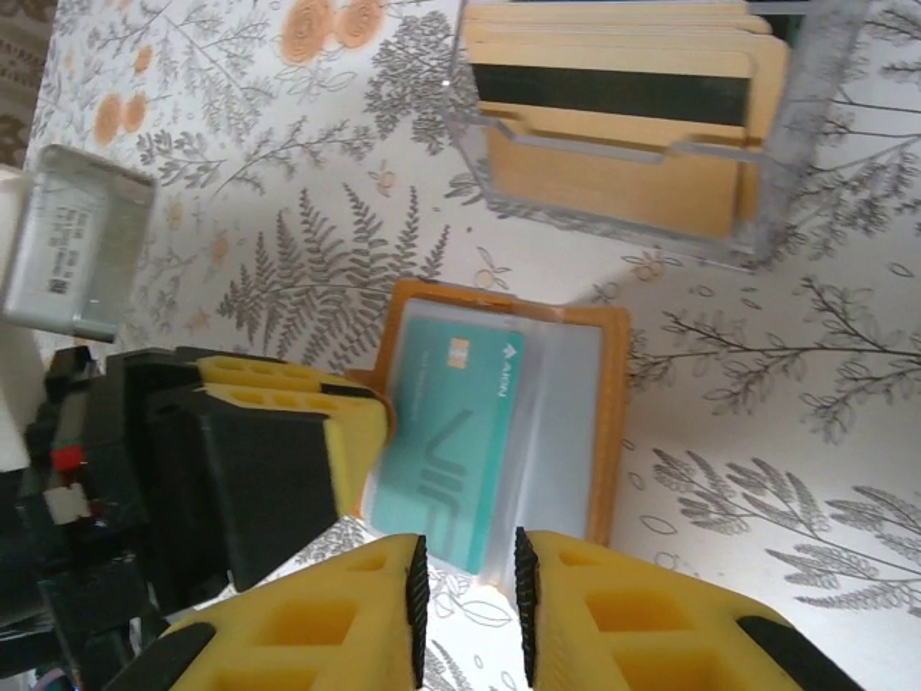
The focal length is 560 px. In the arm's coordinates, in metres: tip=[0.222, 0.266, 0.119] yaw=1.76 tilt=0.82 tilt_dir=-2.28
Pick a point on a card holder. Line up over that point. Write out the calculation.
Card holder: pixel (612, 434)
Going straight down, the gripper lands at: (650, 499)
Gap right in the picture: about -0.009 m
Gap up in the picture: about 0.021 m
Picture right, in the arm's axes = (cos(yaw), sin(yaw)) = (cos(1.76), sin(1.76)) = (-0.188, 0.982)
Picture up, in the arm's axes = (-sin(yaw), cos(yaw)) = (-0.982, -0.188)
Move = gap right * picture right + gap up * picture up = -0.009 * (-0.188, 0.982) + 0.021 * (-0.982, -0.188) = (-0.019, -0.013) m
New position = tip + move = (0.222, 0.266) + (-0.019, -0.013) = (0.203, 0.253) m
Distance to move = sqrt((-0.019)^2 + (-0.013)^2) = 0.023 m
Lined up before moving (within 0.02 m)? 0.023 >= 0.02, so no
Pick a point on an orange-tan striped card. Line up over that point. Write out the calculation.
Orange-tan striped card: pixel (619, 94)
Going straight down, the gripper lands at: (650, 499)
Gap right in the picture: about 0.013 m (measured in the arm's xy plane; from this camera angle, the point appears left of the landing spot)
Gap up in the picture: about 0.114 m
Picture right, in the arm's axes = (cos(yaw), sin(yaw)) = (cos(1.76), sin(1.76)) = (-0.188, 0.982)
Picture up, in the arm's axes = (-sin(yaw), cos(yaw)) = (-0.982, -0.188)
Move = gap right * picture right + gap up * picture up = 0.013 * (-0.188, 0.982) + 0.114 * (-0.982, -0.188) = (-0.114, -0.009) m
New position = tip + move = (0.222, 0.266) + (-0.114, -0.009) = (0.108, 0.257) m
Distance to move = sqrt((-0.114)^2 + (-0.009)^2) = 0.114 m
Lined up before moving (within 0.02 m)? 0.114 >= 0.02, so no
